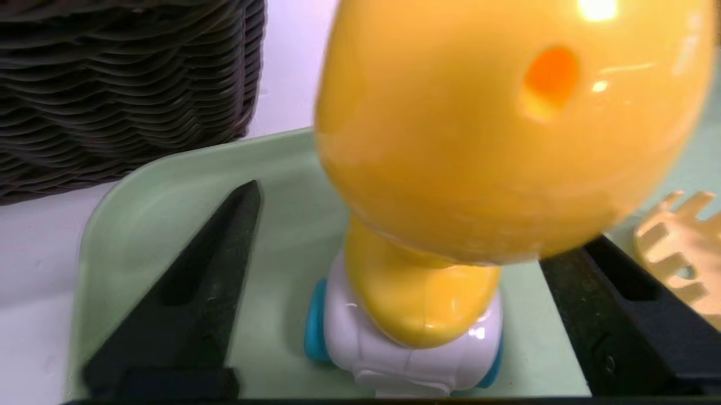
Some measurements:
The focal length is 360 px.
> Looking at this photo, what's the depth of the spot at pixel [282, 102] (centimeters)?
19.1cm
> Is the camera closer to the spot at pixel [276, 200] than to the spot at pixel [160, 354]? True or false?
False
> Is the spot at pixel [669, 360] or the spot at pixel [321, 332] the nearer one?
The spot at pixel [669, 360]
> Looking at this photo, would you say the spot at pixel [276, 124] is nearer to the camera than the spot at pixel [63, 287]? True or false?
False
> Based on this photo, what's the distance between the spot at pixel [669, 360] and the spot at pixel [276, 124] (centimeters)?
16.7cm
